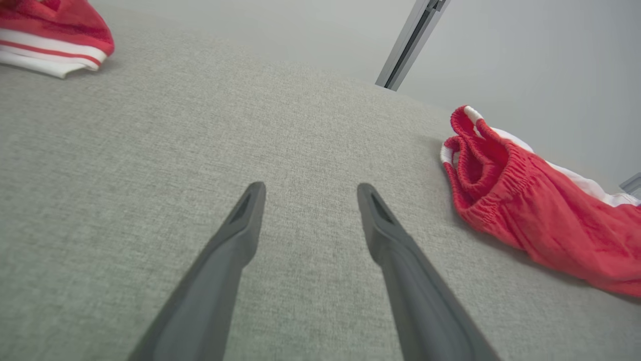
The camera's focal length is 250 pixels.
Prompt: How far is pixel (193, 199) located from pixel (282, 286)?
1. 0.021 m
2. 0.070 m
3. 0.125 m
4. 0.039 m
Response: 2

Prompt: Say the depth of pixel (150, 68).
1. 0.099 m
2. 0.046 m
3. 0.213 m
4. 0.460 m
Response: 3

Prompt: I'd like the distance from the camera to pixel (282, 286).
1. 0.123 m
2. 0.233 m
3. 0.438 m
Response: 1

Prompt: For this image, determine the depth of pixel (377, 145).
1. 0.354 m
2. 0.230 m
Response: 2

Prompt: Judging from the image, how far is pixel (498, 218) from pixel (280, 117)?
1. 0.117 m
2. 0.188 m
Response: 2

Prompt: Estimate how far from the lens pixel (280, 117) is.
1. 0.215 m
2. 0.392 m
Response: 1

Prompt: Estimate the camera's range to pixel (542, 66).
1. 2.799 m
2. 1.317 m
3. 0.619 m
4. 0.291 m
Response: 3

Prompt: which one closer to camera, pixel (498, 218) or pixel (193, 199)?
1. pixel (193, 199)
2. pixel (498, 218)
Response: 1

